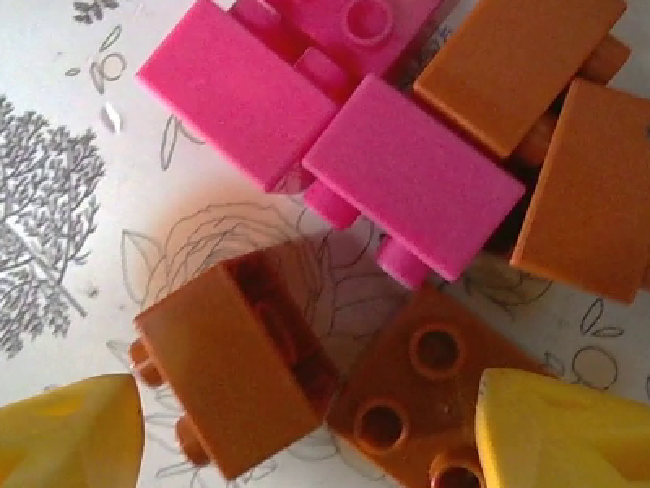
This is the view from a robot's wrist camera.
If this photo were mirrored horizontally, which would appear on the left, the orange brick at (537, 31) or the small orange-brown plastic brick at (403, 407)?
the orange brick
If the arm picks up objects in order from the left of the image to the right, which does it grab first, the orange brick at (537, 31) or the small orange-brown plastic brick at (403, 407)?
the small orange-brown plastic brick
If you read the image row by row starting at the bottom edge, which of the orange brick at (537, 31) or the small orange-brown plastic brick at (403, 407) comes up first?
the small orange-brown plastic brick
